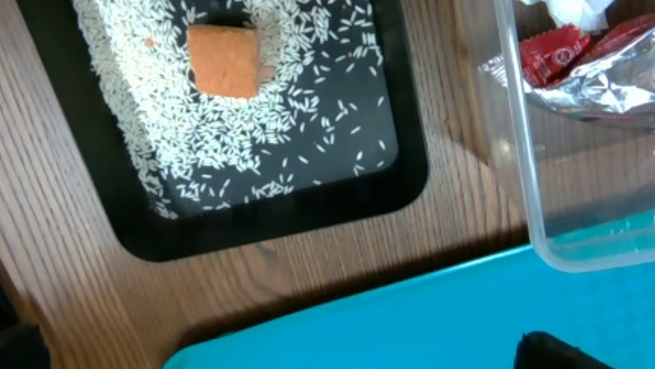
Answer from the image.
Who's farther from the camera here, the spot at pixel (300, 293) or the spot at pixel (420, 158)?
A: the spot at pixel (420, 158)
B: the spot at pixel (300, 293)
B
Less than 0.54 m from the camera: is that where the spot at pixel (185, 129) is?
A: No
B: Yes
B
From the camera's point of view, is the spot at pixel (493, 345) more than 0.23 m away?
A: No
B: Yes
B
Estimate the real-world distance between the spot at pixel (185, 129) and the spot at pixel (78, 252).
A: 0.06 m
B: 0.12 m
B
